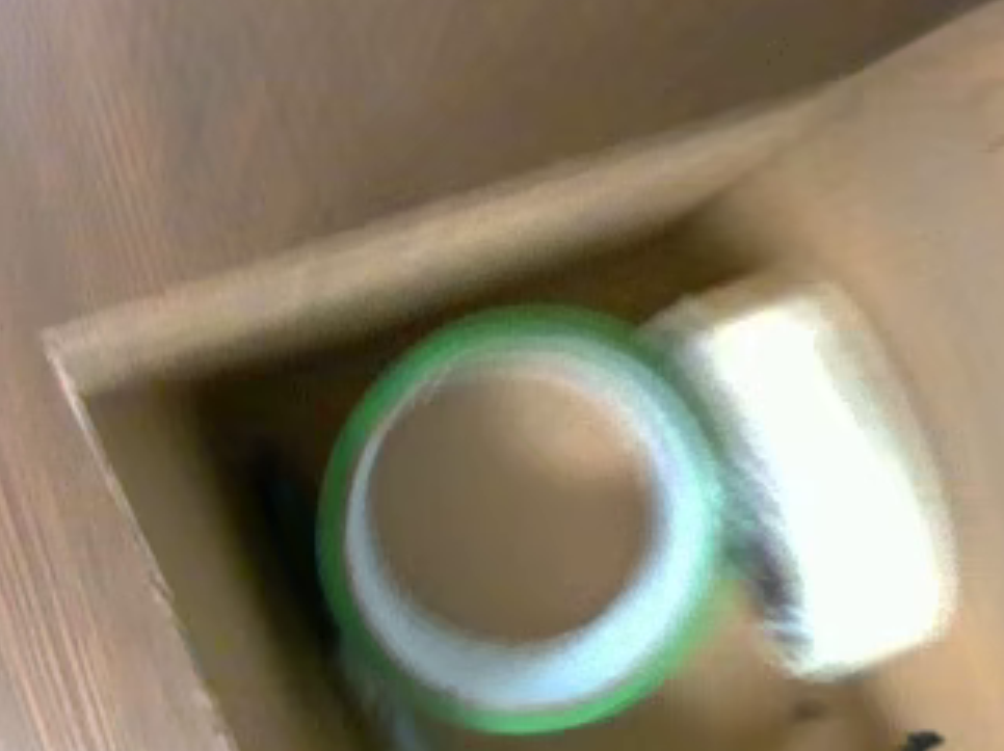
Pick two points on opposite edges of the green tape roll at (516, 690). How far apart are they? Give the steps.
True span ≈ 10.1 cm
Edge pixels: (520, 310), (520, 733)
Span in pixels = 733 - 310 = 423 px
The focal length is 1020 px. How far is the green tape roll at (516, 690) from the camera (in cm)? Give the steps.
Depth = focal length * true span / span in pixels = 1020 * 10.1 / 423 = 24.4 cm
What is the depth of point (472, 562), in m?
0.282
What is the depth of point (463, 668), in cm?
25.8
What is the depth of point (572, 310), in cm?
28.4
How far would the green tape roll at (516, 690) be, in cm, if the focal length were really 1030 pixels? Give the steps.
Depth = focal length * true span / span in pixels = 1030 * 10.1 / 423 = 24.6 cm
